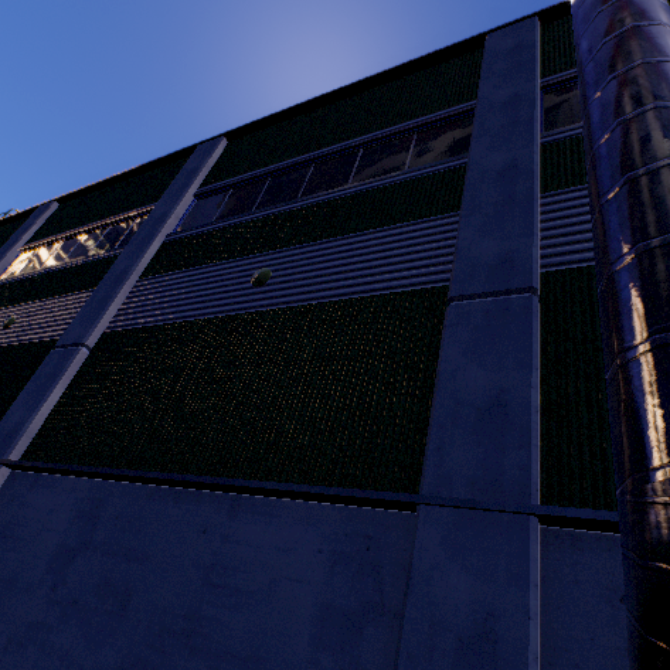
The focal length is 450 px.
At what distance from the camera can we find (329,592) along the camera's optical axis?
396 centimetres

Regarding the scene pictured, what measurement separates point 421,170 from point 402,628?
6.92 metres

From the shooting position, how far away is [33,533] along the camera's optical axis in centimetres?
611

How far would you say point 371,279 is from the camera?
21.8ft

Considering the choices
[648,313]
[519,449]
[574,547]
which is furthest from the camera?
[519,449]

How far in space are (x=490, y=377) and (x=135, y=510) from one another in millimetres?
4625

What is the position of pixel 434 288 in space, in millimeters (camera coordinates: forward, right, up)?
(6002, 1288, 588)

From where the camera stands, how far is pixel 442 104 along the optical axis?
9.24 metres

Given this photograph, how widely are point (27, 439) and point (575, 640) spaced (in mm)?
8350

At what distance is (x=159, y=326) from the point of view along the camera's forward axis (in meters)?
8.32

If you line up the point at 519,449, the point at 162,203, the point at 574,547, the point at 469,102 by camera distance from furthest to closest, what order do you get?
the point at 162,203 > the point at 469,102 > the point at 519,449 > the point at 574,547

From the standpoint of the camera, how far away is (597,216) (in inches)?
158

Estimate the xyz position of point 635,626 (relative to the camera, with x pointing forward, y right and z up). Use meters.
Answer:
(2.27, 1.57, -1.53)

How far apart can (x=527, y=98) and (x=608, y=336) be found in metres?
5.91

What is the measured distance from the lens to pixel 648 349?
2780 millimetres

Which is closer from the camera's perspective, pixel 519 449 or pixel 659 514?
pixel 659 514

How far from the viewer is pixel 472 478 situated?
155 inches

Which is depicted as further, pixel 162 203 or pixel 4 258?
pixel 4 258

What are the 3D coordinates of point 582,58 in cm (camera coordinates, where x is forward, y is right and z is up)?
(563, 289, 319)

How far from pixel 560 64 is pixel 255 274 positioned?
21.0 feet

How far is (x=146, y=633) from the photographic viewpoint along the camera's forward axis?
441cm

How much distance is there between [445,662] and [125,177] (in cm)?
1612

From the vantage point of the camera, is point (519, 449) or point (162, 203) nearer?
point (519, 449)
